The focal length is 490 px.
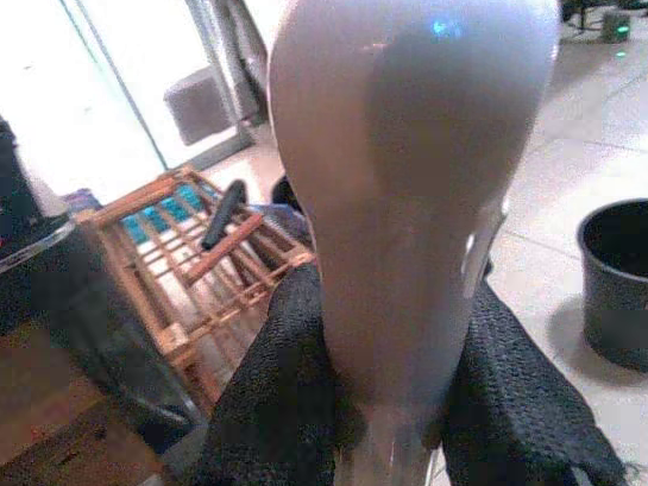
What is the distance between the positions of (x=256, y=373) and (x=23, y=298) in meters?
0.433

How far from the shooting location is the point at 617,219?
880 mm

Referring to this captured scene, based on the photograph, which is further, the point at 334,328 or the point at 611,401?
the point at 611,401

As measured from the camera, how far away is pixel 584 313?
97.5 cm

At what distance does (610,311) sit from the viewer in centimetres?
84.4

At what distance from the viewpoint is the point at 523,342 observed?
0.069 meters

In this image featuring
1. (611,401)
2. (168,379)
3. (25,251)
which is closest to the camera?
(25,251)

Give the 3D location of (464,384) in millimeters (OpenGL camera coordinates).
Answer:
(20, -20, -69)

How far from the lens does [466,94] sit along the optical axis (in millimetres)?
62

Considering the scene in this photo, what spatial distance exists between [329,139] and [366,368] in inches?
1.25

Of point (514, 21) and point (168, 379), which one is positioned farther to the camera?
point (168, 379)

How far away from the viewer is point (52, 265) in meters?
0.429

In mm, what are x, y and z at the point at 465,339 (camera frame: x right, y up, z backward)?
(21, -14, -71)

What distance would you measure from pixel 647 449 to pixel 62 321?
84.1cm

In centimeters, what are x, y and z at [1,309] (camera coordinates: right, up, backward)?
(-26.8, -5.6, -41.3)

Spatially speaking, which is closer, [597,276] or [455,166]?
[455,166]

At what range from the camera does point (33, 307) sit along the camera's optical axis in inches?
16.85

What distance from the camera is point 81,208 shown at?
1089 millimetres

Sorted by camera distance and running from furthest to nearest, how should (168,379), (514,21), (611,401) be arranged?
(611,401) → (168,379) → (514,21)

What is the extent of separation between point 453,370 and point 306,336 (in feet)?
0.070

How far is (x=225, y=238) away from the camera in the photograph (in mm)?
757

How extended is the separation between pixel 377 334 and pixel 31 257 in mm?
435

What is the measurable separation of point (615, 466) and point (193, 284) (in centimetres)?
67.8
